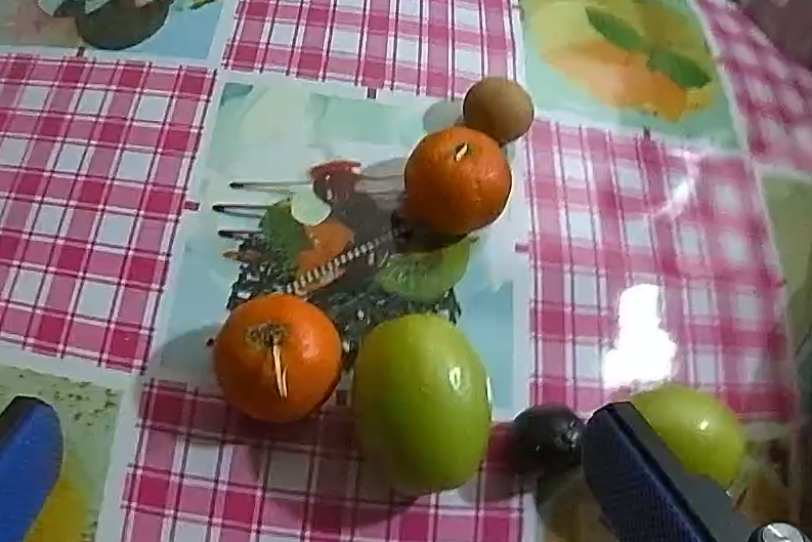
1. Can you tell how far the orange at <274, 344> is from the camera? Roughly is fine.
~16cm
2. In the real world, how wide is the green fruit at <422, 418>? Roughly is fine.
~4cm
3. I want to know how far the green fruit at <422, 418> is from the camera. Roughly is fine.
~15cm
4. The orange at <274, 344> from the green fruit at <422, 418>, distance? Roughly is fine.
~4cm
5. the orange at <274, 344> how wide
Roughly is fine.
~3cm
6. Depth reading at the small brown fruit at <497, 109>? Roughly is fine.
~22cm
